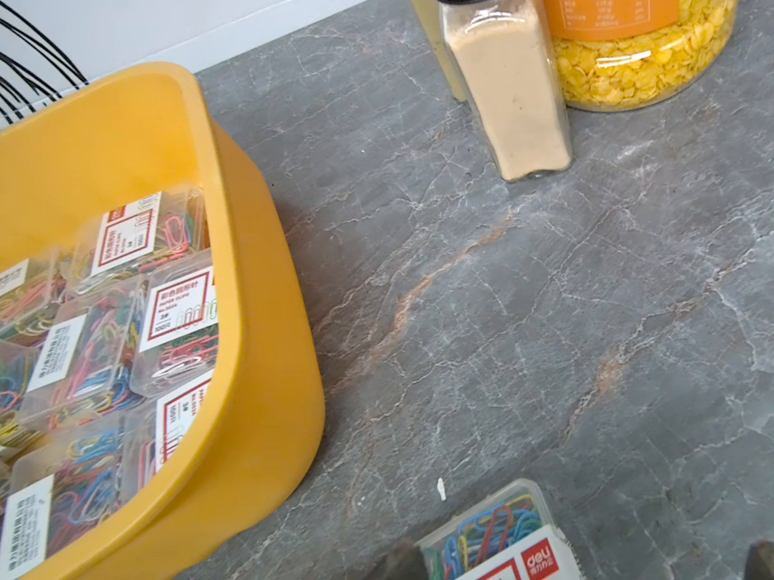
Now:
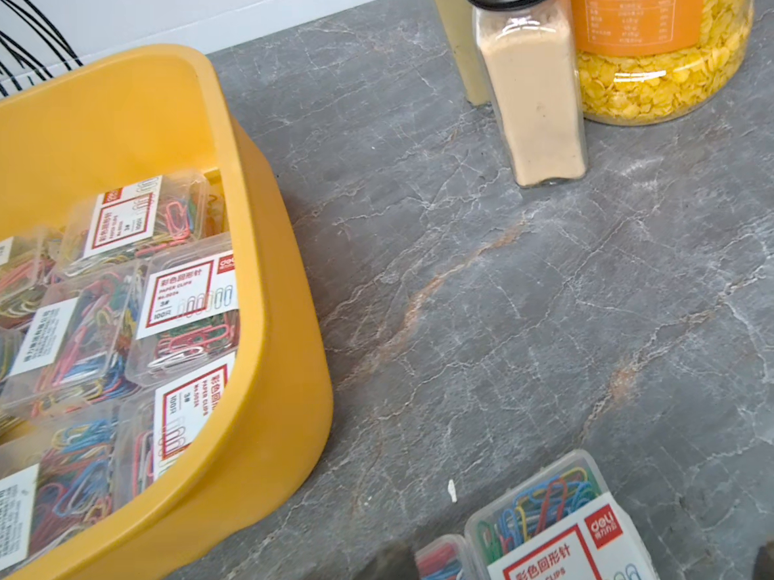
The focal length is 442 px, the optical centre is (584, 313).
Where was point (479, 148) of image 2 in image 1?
[466, 145]
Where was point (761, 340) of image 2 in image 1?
[751, 326]
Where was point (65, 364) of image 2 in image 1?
[77, 379]
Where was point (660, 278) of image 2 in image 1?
[646, 267]
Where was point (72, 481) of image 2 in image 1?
[85, 489]
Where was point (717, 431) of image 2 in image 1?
[705, 421]
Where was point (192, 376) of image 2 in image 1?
[190, 386]
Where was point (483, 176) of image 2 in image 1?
[470, 172]
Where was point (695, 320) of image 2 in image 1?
[682, 309]
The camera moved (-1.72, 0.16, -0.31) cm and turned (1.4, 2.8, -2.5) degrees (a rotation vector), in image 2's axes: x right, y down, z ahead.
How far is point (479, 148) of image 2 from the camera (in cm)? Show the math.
Match in image 1: (466, 145)
Lens distortion: small, but non-square pixels can throw off triangulation
Depth ≈ 27.5 cm
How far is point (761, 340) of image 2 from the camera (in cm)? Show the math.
Match in image 1: (751, 326)
Lens distortion: small
Without the rotation = (751, 326) rotated by (-1.4, -2.8, 2.5) degrees = (726, 343)
Parallax in x = 726 − 761 = -35 px
Pixels from centre = 726 − 584 = 142 px
Depth = (focal length × move right − pixels from centre × move ahead) / parallax = (442 × (-1.72) − 142 × (-0.31)) / (-35) = (-760.24 − (-44.02)) / (-35) = -716.22 / (-35) = 20.5 cm
